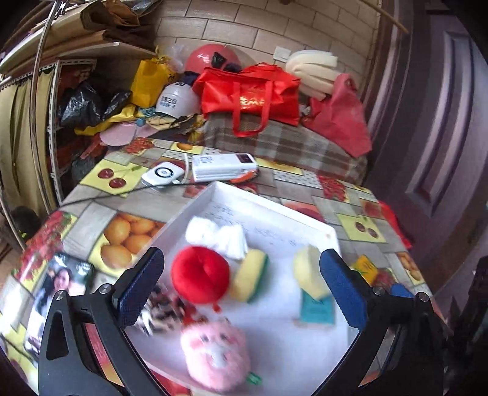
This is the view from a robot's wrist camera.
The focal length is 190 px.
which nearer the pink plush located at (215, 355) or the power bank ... The pink plush
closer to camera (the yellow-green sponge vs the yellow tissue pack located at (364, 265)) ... The yellow-green sponge
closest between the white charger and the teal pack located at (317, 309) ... The teal pack
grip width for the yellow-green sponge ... 28 mm
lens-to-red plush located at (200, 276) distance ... 168 mm
